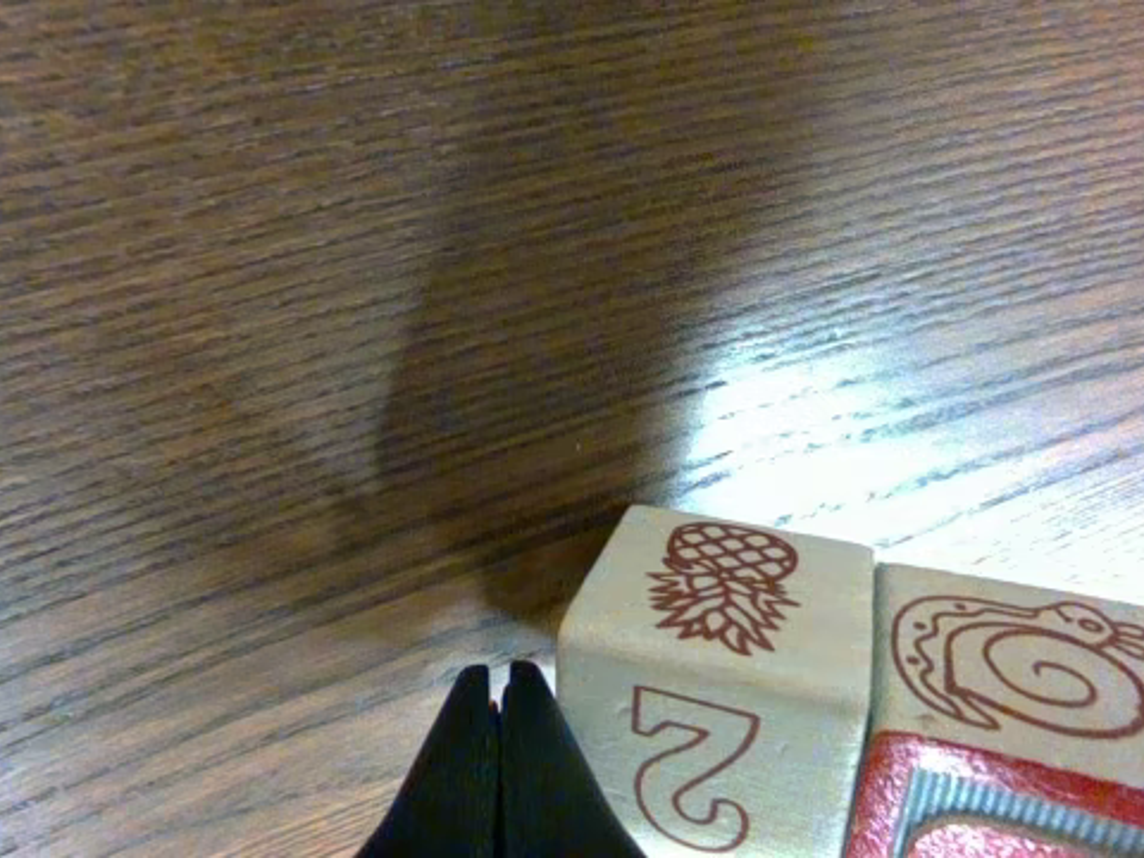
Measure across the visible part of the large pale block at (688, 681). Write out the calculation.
Actual size ≈ 3.1 cm
Edge pixels: (558, 680), (868, 684)
Size in pixels = √((868 − 558)² + (684 − 680)²) = 310 px
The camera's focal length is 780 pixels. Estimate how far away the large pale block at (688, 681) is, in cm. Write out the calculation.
Distance = focal length × actual size / size in pixels = 780 × 3.1 / 310 = 7.8 cm
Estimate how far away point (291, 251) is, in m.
0.079
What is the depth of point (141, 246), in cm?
7.3
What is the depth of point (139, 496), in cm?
8.1
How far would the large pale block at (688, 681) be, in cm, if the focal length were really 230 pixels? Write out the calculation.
Distance = focal length × actual size / size in pixels = 230 × 3.1 / 310 = 2.3 cm
